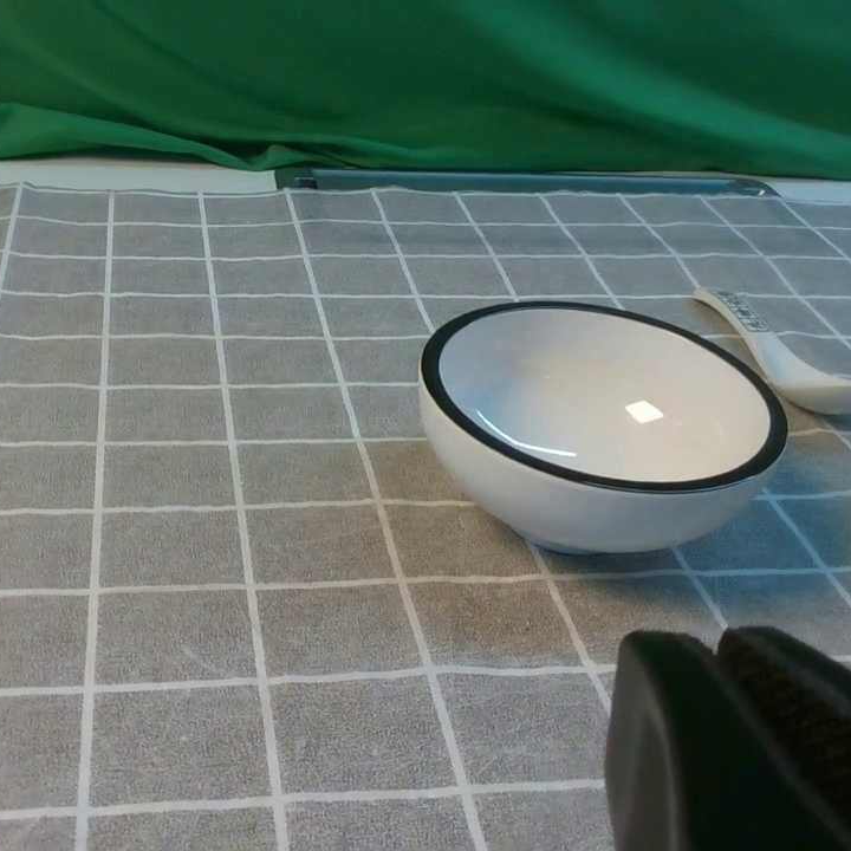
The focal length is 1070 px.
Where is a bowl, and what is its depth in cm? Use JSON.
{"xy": [608, 429], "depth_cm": 37.2}
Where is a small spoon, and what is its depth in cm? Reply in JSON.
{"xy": [829, 394], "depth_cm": 42.4}
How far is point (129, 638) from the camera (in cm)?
31.1
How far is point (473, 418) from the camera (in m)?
0.36
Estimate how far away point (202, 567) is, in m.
0.34
